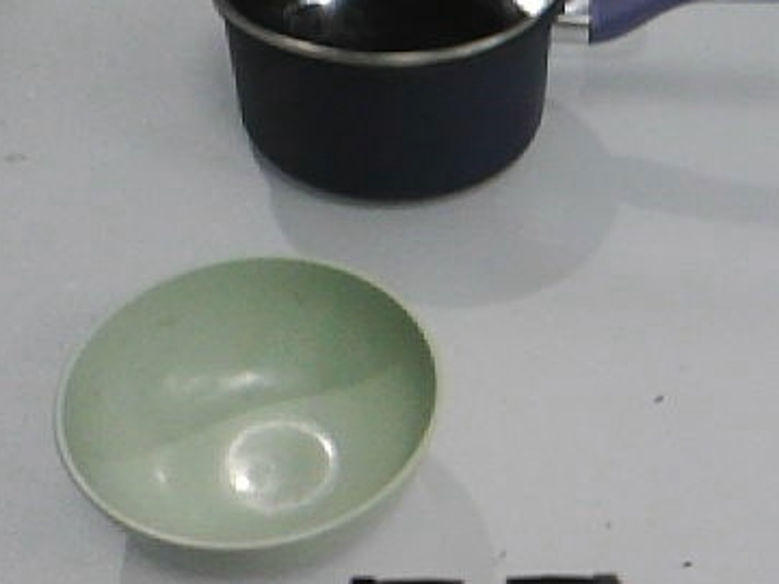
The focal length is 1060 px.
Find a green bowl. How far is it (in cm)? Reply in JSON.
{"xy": [247, 405], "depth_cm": 45.6}
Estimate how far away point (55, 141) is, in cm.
55.6
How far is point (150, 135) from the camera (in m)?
0.563
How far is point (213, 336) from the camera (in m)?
0.455
